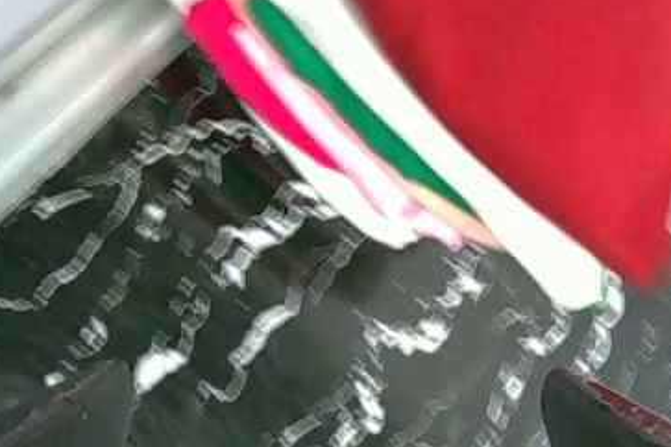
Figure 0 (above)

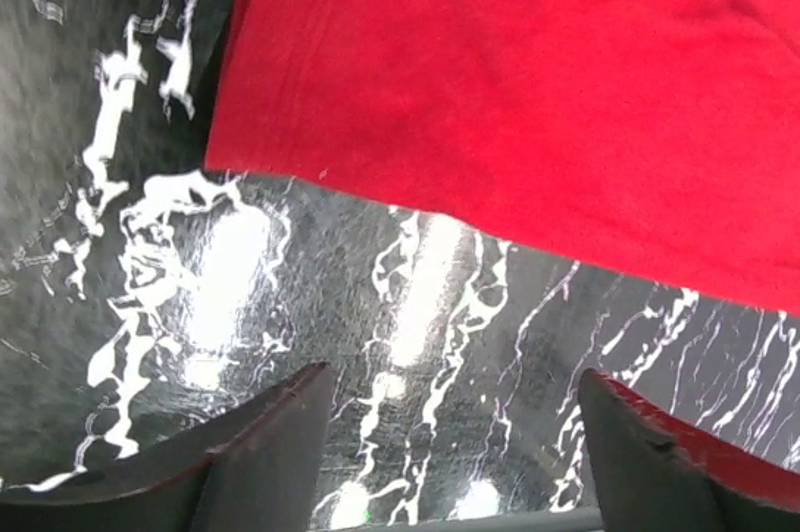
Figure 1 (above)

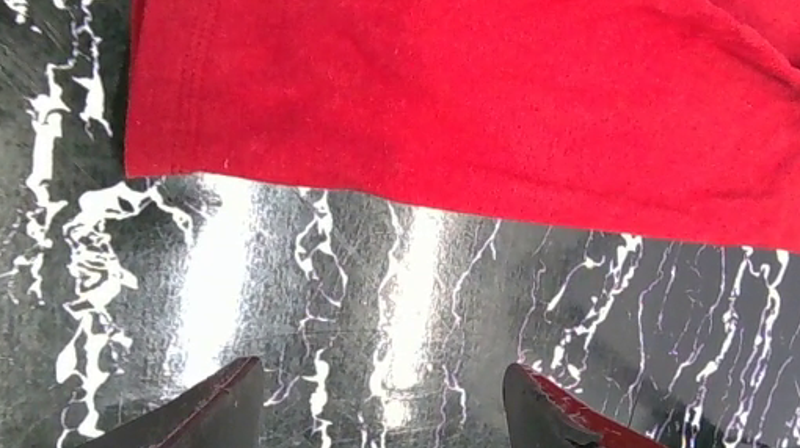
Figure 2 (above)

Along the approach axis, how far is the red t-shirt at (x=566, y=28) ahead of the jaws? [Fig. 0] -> 21.2 centimetres
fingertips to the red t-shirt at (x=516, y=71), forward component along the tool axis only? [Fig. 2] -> 19.9 centimetres
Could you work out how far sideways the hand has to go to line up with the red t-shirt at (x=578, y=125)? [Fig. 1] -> 5.4 centimetres right
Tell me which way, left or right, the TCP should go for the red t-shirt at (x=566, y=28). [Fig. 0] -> Right
